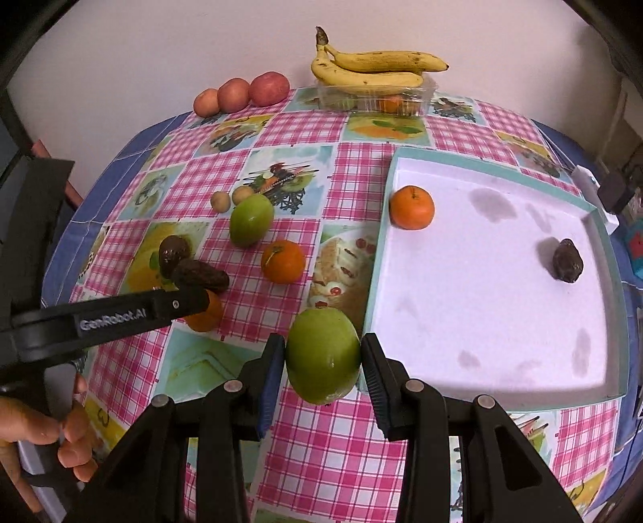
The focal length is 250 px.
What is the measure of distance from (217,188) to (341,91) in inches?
8.82

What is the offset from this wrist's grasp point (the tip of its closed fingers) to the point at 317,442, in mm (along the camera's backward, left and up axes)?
(-15, 3, -79)

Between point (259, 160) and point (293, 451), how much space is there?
1.053 ft

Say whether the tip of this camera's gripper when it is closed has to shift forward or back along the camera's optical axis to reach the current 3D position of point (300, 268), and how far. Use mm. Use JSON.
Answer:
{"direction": "forward", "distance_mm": 64}

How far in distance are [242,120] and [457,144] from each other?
0.361 metres

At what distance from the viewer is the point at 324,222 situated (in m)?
0.229

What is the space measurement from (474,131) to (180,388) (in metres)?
0.487

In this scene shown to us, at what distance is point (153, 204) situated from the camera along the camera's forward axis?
0.990 ft

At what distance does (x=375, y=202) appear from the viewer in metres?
0.233

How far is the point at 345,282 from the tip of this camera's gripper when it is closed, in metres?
0.080

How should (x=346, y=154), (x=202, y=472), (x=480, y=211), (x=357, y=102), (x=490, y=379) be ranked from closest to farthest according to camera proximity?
(x=202, y=472) → (x=490, y=379) → (x=480, y=211) → (x=346, y=154) → (x=357, y=102)

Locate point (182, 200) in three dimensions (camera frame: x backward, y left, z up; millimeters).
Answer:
(-290, 190, 105)

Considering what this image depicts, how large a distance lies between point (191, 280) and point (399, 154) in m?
0.235

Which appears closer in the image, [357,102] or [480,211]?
[480,211]

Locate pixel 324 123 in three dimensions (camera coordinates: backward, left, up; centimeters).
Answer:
(-31.0, -0.6, 22.3)

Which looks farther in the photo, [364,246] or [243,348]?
[364,246]

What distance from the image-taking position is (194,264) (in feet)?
0.658

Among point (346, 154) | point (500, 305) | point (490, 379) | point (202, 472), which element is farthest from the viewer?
point (346, 154)

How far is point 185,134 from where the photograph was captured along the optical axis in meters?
0.394

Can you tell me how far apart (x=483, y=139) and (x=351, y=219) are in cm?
25.1

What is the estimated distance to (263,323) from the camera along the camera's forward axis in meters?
0.193

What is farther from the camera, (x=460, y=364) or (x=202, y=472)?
(x=460, y=364)

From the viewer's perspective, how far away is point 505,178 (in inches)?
7.76

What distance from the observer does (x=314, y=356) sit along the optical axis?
0.090 m

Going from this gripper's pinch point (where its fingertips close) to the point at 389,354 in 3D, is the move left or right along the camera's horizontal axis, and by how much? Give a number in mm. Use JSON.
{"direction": "right", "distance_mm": 48}

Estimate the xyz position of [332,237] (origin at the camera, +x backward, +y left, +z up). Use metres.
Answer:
(-0.220, -0.011, 0.035)

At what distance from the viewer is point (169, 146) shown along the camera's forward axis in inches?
15.06
